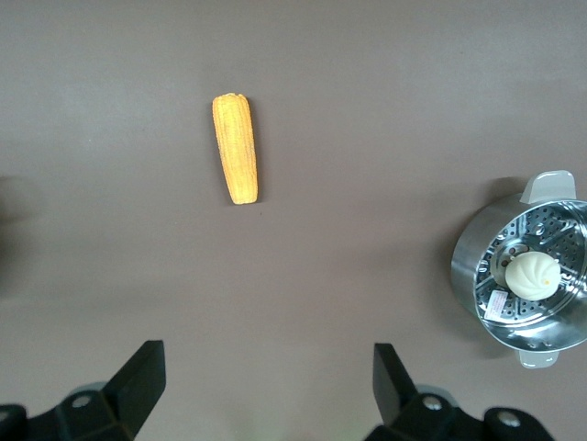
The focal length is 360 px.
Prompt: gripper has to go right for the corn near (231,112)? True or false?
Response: false

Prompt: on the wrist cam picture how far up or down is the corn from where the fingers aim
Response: up by 17.0 cm

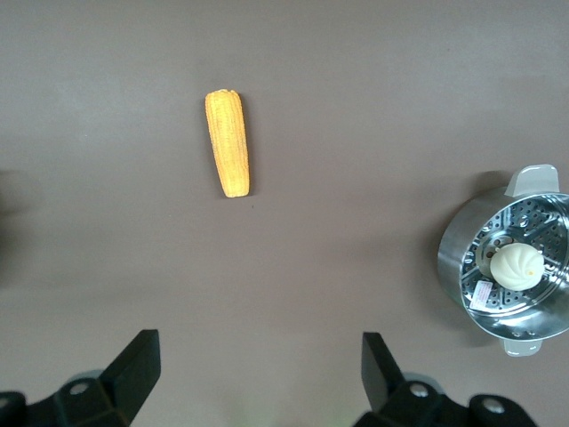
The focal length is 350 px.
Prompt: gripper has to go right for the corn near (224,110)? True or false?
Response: false

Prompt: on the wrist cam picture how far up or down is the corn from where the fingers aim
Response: up by 16.7 cm

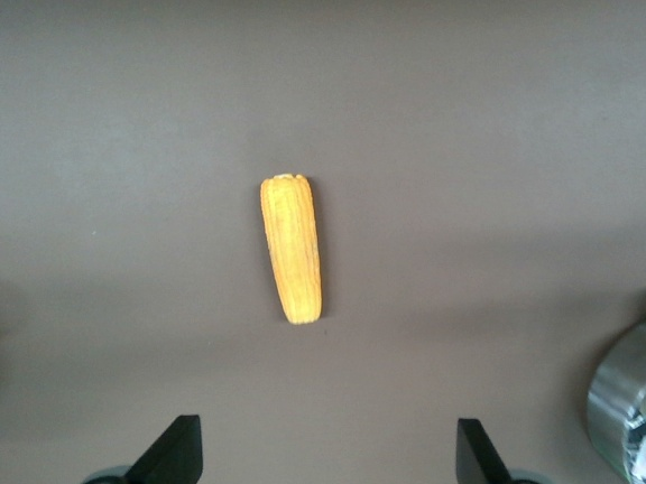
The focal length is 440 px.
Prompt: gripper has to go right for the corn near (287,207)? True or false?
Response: false

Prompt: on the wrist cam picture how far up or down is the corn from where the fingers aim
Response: up by 9.0 cm

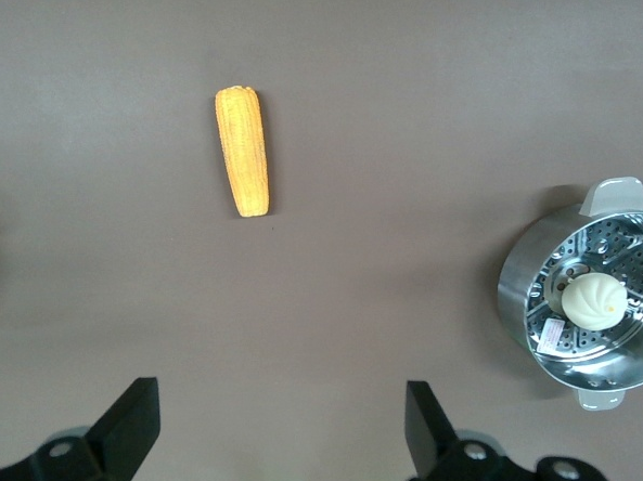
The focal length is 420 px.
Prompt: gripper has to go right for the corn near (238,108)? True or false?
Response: false

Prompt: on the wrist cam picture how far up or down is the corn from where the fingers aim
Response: up by 17.0 cm

